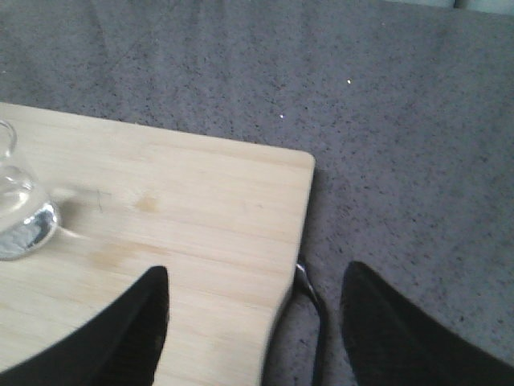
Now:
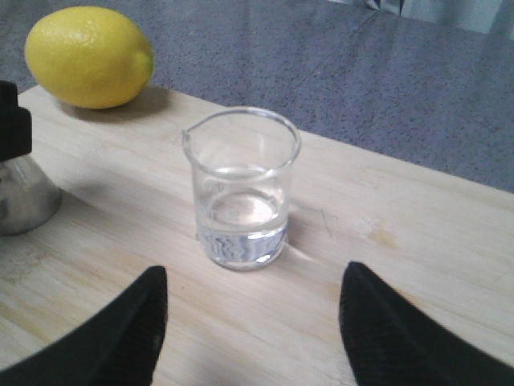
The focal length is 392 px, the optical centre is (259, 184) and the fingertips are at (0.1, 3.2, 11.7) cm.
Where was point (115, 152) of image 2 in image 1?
out of view
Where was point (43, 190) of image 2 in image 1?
out of view
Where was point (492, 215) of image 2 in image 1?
[243, 167]
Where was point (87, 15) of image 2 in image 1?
out of view
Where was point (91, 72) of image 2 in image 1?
out of view
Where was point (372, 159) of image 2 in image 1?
[153, 135]
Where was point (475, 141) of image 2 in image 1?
[262, 100]
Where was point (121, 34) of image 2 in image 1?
out of view
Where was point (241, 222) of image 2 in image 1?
out of view
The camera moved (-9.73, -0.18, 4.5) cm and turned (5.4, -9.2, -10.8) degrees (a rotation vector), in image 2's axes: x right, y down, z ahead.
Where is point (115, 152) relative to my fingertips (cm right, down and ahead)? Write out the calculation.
In image 1: out of view, so can't triangulate
Depth by eye ≈ 25.2 cm
Right of the camera = (x − centre x) × depth ÷ focal length = (115 − 259) × 25.2 ÷ 392 = -9.3 cm
Down from the camera = (y − centre y) × depth ÷ focal length = (152 − 184) × 25.2 ÷ 392 = -2.1 cm
From the fingertips = (right, down, depth) − fingertips = (-9.3, -2.1, 25.2) − (0.1, 3.2, 11.7) = (-9.4, -5.3, 13.5) cm
Is that point where the fingertips would close? no
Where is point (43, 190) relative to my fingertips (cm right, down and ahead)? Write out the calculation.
In image 1: out of view, so can't triangulate
Depth by eye ≈ 20.7 cm
Right of the camera = (x − centre x) × depth ÷ focal length = (43 − 259) × 20.7 ÷ 392 = -11.4 cm
Down from the camera = (y − centre y) × depth ÷ focal length = (190 − 184) × 20.7 ÷ 392 = 0.3 cm
From the fingertips = (right, down, depth) − fingertips = (-11.4, 0.3, 20.7) − (0.1, 3.2, 11.7) = (-11.5, -2.9, 9.0) cm
Is that point where the fingertips would close? no
